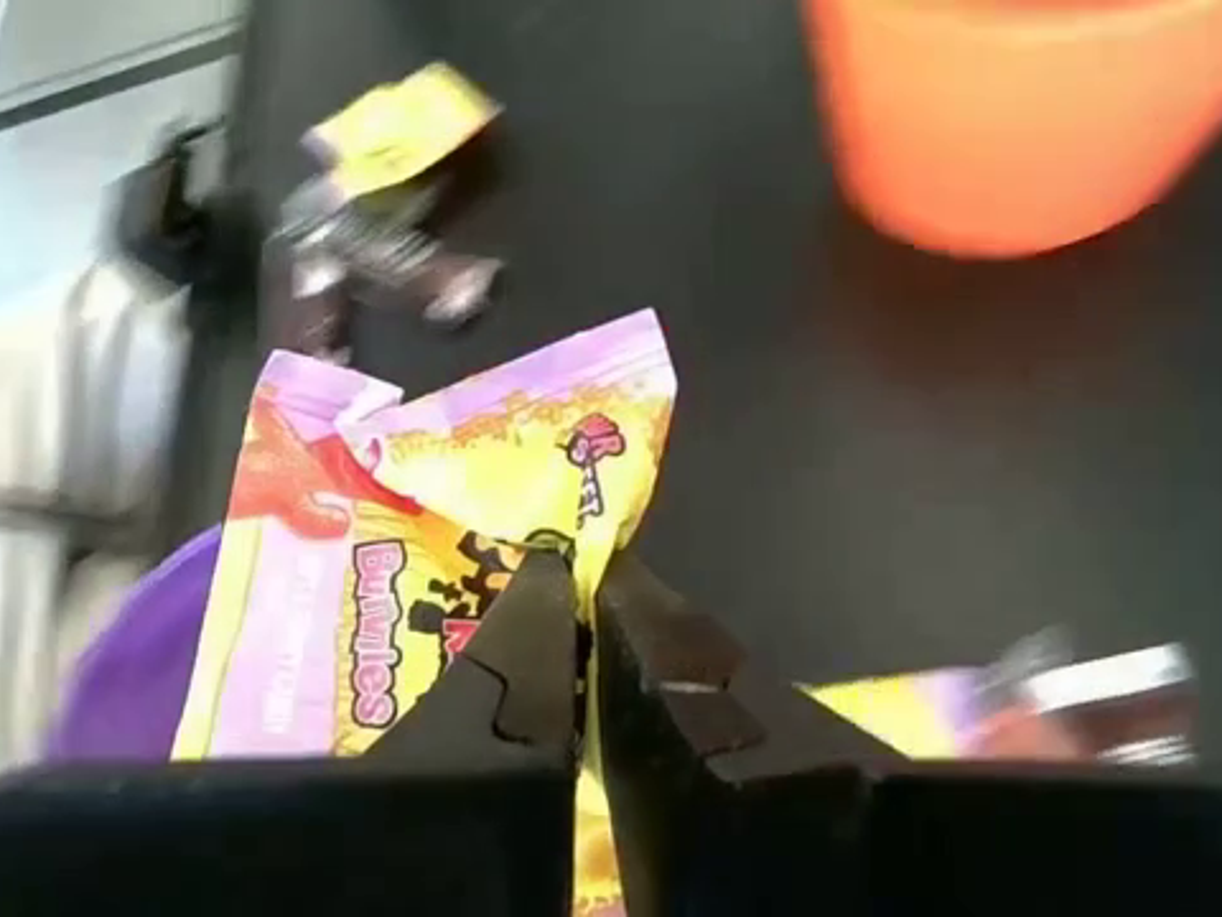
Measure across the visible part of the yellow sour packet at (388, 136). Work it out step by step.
Real span ≈ 8.3 cm
Endpoints: (326, 177), (469, 84)
Apparent span = √((469 − 326)² + (177 − 84)²) = 171 px
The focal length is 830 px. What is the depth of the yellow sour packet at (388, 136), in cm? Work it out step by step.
Distance from the camera = focal length × real span / apparent span = 830 × 8.3 / 171 = 40.3 cm
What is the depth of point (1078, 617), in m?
0.24
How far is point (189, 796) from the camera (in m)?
0.04
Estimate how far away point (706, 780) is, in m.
0.06
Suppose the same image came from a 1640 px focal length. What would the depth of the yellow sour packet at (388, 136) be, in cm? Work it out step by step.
Distance from the camera = focal length × real span / apparent span = 1640 × 8.3 / 171 = 79.6 cm
